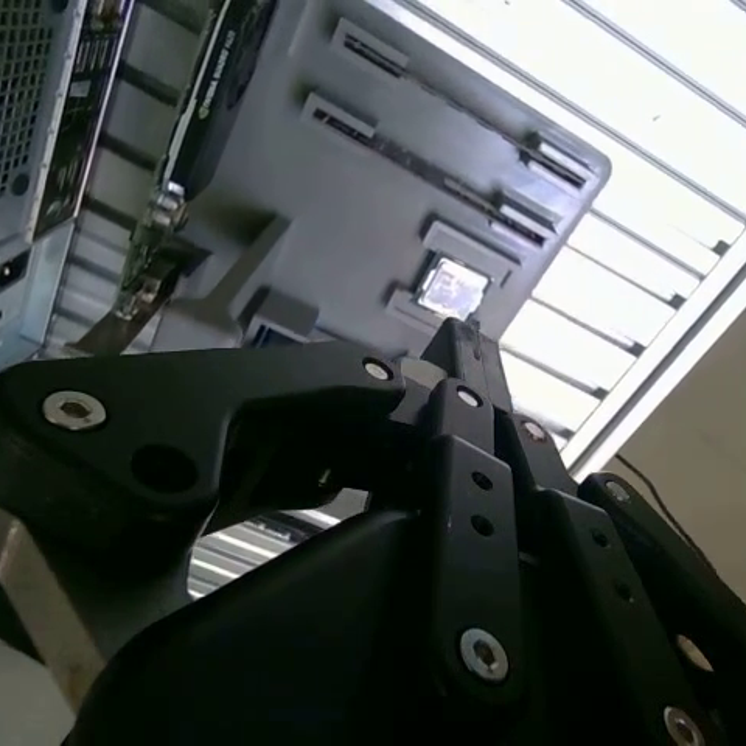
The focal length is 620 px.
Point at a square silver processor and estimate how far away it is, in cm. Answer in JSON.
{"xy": [451, 291], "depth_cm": 35.8}
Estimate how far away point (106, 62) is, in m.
0.29
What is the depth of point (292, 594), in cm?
6.8
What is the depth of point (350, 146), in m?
0.33
